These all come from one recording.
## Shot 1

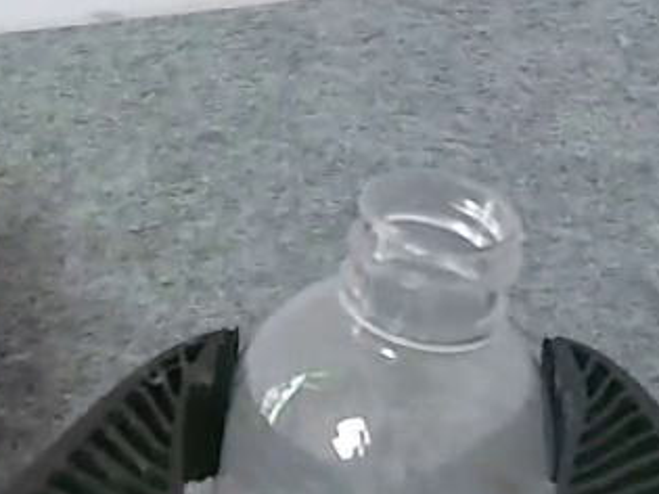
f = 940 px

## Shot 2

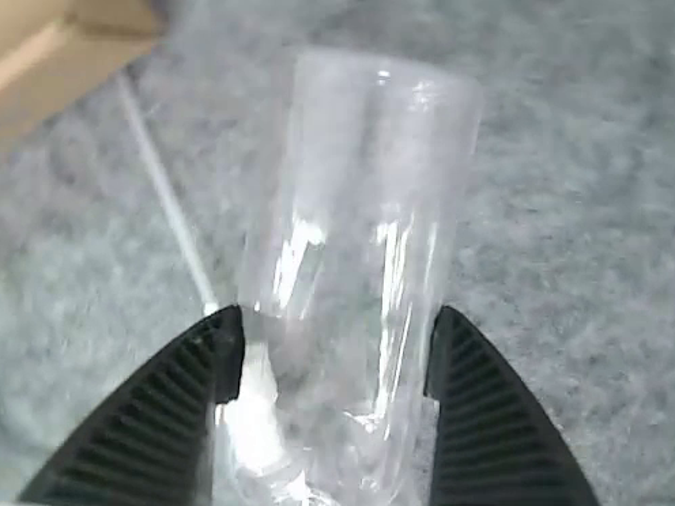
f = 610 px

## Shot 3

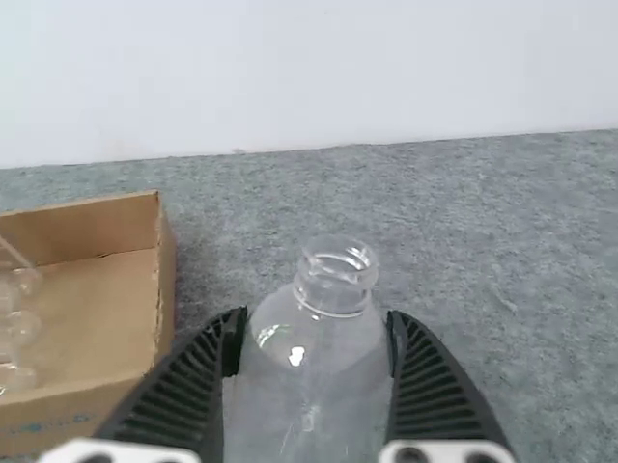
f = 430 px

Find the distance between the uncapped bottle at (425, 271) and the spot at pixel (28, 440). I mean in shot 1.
23.6cm
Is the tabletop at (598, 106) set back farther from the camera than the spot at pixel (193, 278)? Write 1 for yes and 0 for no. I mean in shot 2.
0
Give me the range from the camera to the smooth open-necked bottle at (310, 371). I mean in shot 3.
11.4cm
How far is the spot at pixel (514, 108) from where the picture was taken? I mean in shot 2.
17.1cm
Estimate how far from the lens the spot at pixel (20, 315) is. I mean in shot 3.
33.7cm
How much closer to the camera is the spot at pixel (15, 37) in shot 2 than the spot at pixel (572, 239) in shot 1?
19.1cm
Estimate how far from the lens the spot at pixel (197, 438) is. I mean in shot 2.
9.6cm
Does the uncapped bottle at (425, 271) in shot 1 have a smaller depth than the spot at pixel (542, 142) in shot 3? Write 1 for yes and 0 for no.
1
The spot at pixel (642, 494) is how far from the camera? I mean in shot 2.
19.4cm
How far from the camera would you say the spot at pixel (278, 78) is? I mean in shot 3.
45.8cm
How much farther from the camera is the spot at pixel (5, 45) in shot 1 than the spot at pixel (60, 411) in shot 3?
25.8cm
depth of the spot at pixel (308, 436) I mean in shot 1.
12.0cm
